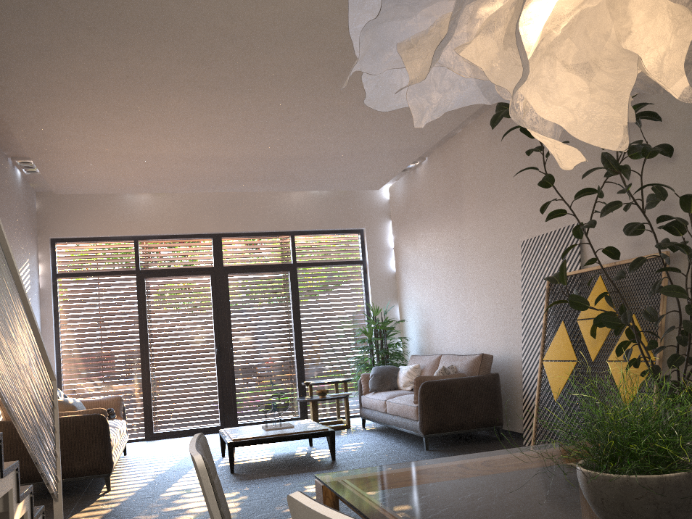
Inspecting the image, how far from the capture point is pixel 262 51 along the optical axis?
506cm

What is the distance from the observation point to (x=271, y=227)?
31.7 feet

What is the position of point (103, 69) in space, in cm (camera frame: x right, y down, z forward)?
(-191, -149, 515)

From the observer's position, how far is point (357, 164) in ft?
27.4

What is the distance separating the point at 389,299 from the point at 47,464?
6.92 meters

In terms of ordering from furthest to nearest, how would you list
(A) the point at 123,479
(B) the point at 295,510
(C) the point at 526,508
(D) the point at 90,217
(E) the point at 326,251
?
1. (E) the point at 326,251
2. (D) the point at 90,217
3. (A) the point at 123,479
4. (C) the point at 526,508
5. (B) the point at 295,510

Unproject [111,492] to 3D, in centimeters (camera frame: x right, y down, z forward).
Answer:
(-204, 203, 546)

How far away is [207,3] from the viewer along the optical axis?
4331 millimetres

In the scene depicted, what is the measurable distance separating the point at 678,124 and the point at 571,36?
388cm

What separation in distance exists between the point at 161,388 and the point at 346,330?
2878mm

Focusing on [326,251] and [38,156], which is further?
[326,251]

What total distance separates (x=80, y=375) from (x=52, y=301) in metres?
1.10

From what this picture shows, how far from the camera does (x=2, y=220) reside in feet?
22.7

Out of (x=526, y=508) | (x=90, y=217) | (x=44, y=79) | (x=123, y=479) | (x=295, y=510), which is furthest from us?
(x=90, y=217)

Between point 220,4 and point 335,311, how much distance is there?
6130 mm

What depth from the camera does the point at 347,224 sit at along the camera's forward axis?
10.0 metres

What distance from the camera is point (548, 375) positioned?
567 cm

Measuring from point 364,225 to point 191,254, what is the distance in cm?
267

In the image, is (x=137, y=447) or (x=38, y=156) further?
(x=137, y=447)

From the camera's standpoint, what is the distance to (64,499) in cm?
534

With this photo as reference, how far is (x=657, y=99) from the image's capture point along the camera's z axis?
15.5ft

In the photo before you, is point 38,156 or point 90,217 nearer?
point 38,156

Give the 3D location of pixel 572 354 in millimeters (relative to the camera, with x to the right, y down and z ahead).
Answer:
(1911, 798, 5386)
